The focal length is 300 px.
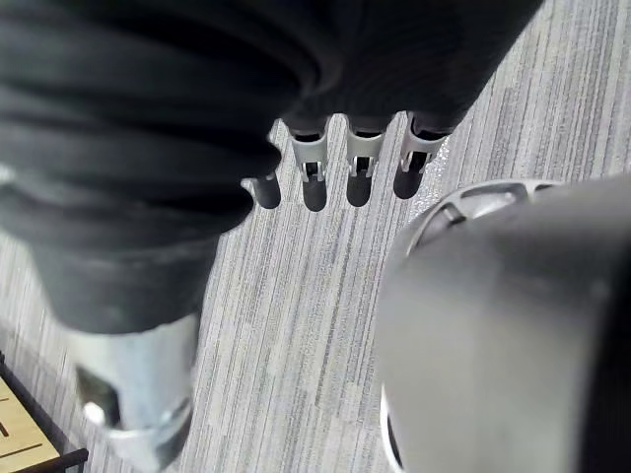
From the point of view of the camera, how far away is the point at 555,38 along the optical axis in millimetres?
498

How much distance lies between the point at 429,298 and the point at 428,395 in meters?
0.04

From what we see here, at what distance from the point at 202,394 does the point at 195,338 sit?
0.93m

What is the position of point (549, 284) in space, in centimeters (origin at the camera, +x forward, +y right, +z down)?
(8.5, 6.9, 1.0)

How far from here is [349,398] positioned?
0.67m

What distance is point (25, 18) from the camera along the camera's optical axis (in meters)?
0.04

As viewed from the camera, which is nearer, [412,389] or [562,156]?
[412,389]

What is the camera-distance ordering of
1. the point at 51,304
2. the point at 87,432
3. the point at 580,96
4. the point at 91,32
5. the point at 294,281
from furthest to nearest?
the point at 87,432 → the point at 294,281 → the point at 580,96 → the point at 51,304 → the point at 91,32

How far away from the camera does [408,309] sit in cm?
13.4

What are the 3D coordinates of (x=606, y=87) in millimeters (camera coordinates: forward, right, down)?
(469, 482, -261)

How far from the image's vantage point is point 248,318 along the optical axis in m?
0.81

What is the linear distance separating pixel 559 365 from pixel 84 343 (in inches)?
4.48

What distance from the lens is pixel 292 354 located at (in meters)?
0.74

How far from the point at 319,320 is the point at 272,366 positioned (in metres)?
0.18

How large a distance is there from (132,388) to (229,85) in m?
0.07

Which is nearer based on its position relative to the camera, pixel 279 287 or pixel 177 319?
pixel 177 319

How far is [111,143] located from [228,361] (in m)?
0.88

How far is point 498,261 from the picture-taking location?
101 millimetres

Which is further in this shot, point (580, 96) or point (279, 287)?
point (279, 287)

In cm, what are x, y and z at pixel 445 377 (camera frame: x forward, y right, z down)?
(10.7, 4.9, 4.7)

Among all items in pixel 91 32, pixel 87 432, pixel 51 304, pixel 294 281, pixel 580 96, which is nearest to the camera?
pixel 91 32

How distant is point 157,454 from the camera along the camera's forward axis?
0.08 m

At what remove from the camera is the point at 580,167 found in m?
0.48
